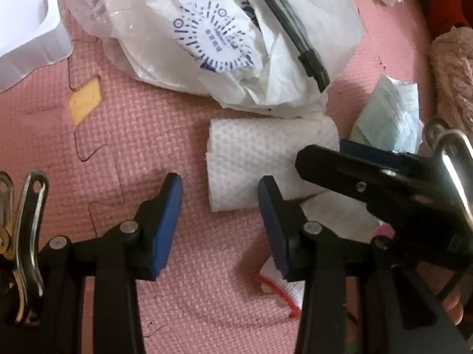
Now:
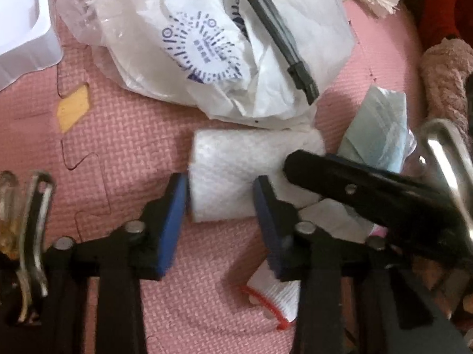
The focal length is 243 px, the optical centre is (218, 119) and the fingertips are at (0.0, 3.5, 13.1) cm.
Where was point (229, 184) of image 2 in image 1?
[245, 174]
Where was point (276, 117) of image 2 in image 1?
[288, 105]
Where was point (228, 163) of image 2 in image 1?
[244, 153]
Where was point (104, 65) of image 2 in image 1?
[115, 58]
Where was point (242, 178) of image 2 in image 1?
[258, 168]
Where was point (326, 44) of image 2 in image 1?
[335, 33]
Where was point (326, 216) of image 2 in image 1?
[337, 204]
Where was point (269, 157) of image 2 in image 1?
[283, 146]
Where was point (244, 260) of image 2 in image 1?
[256, 250]
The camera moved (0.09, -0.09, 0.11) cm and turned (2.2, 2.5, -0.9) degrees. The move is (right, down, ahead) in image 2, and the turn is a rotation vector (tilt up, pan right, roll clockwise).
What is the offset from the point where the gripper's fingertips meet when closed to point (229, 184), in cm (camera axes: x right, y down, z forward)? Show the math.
Same point in image 1: (245, 174)
Lens distortion: small
Corrected for the turn = (245, 174) rotated by (-2.2, -2.5, 0.9) degrees = (234, 184)
Disparity in x = 234 - 229 = 5 px, too small to triangulate
Depth ≈ 11.9 cm
Right of the camera = (x - centre x) * depth / focal length = (229 - 218) * 11.9 / 243 = 0.5 cm
Down from the camera = (y - centre y) * depth / focal length = (184 - 119) * 11.9 / 243 = 3.2 cm
Offset = (right, down, depth) - fingertips = (0.5, 3.2, 11.9) - (0.0, 3.5, 13.1) = (0.5, -0.3, -1.2) cm
Between the fingers? yes
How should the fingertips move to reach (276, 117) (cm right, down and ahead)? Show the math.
Same point in image 1: (288, 105)
Lens distortion: small
Corrected for the turn = (288, 105) rotated by (-2.2, -2.5, 0.9) degrees = (277, 115)
Disparity in y = 115 - 117 = -2 px, too small to triangulate
Depth ≈ 11.4 cm
Right of the camera = (x - centre x) * depth / focal length = (276 - 218) * 11.4 / 243 = 2.7 cm
Down from the camera = (y - centre y) * depth / focal length = (117 - 119) * 11.4 / 243 = -0.1 cm
Offset = (right, down, depth) - fingertips = (2.7, -0.1, 11.4) - (0.0, 3.5, 13.1) = (2.7, -3.6, -1.7) cm
Between the fingers? no
